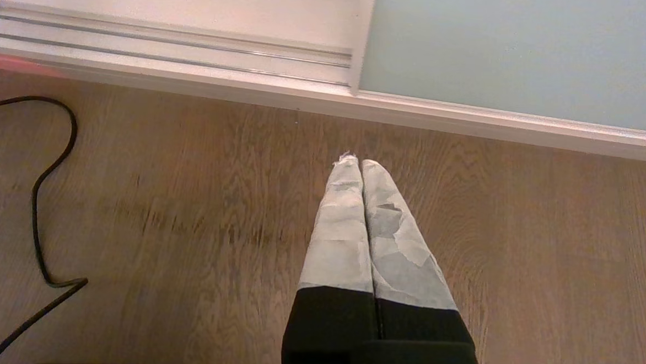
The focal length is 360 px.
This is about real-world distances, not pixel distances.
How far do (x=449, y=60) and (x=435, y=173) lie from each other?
232 mm

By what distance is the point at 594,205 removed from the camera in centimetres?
69.5

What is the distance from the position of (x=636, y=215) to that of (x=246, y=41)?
0.849 metres

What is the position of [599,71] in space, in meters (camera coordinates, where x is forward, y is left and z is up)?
(0.531, -0.419, 0.167)

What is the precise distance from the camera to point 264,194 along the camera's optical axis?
27.14 inches

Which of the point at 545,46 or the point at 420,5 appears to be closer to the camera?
the point at 420,5

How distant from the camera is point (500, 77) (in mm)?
572

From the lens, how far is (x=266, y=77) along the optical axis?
690mm

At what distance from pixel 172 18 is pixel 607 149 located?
36.06 inches

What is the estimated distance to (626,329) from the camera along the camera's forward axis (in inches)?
24.74

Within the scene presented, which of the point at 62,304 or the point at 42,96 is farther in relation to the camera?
the point at 42,96

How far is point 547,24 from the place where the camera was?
0.468 meters

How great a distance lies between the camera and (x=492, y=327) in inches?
24.57

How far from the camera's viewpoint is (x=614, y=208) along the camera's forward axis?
0.695 meters

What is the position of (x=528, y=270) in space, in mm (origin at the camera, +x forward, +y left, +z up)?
(655, -386, -165)

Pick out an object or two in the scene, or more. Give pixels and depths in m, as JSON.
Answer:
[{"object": "door", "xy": [523, 48], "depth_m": 0.510}]

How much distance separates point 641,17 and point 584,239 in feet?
1.340

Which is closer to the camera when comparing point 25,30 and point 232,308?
point 232,308
